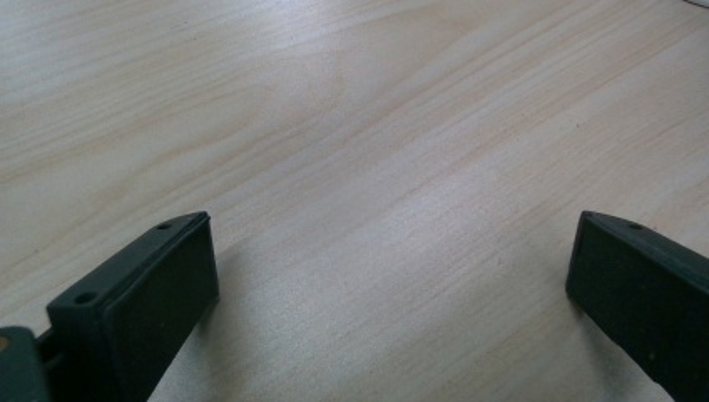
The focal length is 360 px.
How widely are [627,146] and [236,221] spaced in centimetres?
13.2

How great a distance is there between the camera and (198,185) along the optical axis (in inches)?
4.68

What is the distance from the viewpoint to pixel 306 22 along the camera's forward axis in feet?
0.50

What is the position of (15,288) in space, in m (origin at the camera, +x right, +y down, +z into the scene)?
(-0.097, 0.025, 0.104)

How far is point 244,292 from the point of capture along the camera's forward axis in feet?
0.34

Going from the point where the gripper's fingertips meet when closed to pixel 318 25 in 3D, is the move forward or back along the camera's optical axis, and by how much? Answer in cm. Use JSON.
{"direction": "forward", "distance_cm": 3.9}

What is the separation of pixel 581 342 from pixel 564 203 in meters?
0.04

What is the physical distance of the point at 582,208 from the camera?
11.4cm

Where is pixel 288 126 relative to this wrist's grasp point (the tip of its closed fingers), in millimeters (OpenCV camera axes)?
(-33, -34, 16)

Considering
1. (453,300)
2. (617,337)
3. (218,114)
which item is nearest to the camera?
(617,337)

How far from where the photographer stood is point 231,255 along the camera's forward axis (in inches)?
4.26

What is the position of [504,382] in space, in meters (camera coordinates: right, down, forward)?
(0.038, 0.047, 0.093)

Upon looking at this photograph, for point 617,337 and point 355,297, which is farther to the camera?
point 355,297

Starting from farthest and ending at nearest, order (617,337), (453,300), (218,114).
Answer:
(218,114) → (453,300) → (617,337)

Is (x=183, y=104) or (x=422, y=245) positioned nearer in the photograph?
(x=422, y=245)

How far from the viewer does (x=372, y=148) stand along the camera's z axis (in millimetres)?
125

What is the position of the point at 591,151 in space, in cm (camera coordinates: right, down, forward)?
(8.0, -1.7, 12.2)

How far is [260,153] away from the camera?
0.12 m

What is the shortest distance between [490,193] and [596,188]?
3.5 cm

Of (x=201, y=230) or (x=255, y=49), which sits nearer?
(x=201, y=230)

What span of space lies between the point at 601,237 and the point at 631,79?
0.310 feet

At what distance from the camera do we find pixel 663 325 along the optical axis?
0.208ft

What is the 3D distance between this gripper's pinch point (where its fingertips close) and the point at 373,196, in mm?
10

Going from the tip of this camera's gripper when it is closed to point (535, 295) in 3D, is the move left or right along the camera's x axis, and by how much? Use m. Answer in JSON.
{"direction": "right", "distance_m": 0.042}

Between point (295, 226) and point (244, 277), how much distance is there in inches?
0.82

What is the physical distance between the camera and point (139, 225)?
0.11 meters

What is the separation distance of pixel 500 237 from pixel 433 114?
0.05 metres
